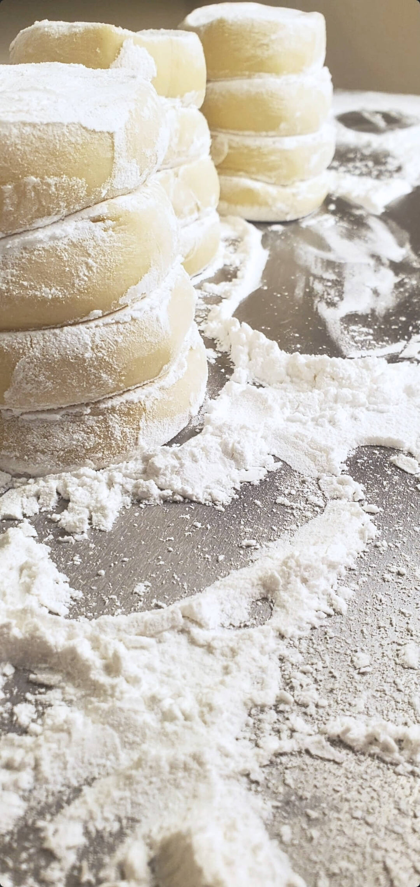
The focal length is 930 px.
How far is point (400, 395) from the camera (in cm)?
37.1
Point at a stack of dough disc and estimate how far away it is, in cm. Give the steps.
Pixel: (177, 104)
Opposite edges: (90, 22), (218, 246)
Span in pixels = √((218 − 90)² + (246 − 22)²) = 258 px
Actual span ≈ 11.8 cm
Distance from the camera = focal length × actual span / span in pixels = 930 × 11.8 / 258 = 42.5 cm
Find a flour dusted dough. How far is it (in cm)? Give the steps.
Pixel: (108, 48)
Opposite edges: (17, 33), (204, 67)
Span in pixels = √((204 − 17)² + (67 − 33)²) = 190 px
Actual span ≈ 7.9 cm
Distance from the camera = focal length × actual span / span in pixels = 930 × 7.9 / 190 = 38.7 cm
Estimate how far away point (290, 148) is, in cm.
50.8
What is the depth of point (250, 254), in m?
0.496
